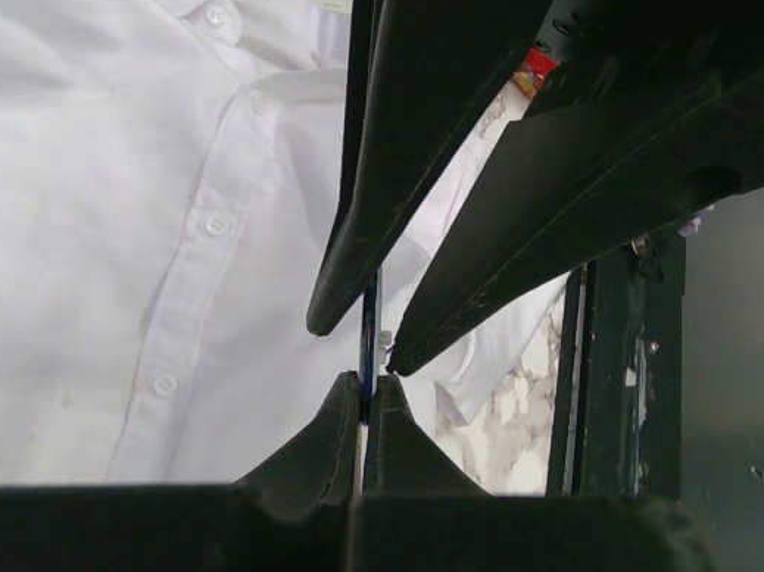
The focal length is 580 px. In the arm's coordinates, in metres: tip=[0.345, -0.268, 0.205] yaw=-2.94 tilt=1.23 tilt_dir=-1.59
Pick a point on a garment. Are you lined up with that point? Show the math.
Garment: pixel (131, 124)
Going straight down, the gripper lands at: (370, 386)
Offset right in the picture: about -0.055 m
Offset up in the picture: about 0.155 m
Picture right, in the arm's axes = (cos(yaw), sin(yaw)) = (cos(-2.94), sin(-2.94)) = (-0.980, -0.200)
Picture up, in the arm's axes = (-sin(yaw), cos(yaw)) = (0.200, -0.980)
Move = offset right * picture right + offset up * picture up = -0.055 * (-0.980, -0.200) + 0.155 * (0.200, -0.980) = (0.085, -0.141) m
Target = tip + move = (0.345, -0.268) + (0.085, -0.141) = (0.430, -0.409) m
Distance to move = sqrt(0.085^2 + (-0.141)^2) = 0.165 m
Lined up (within 0.02 m)? 0.165 >= 0.02, so no
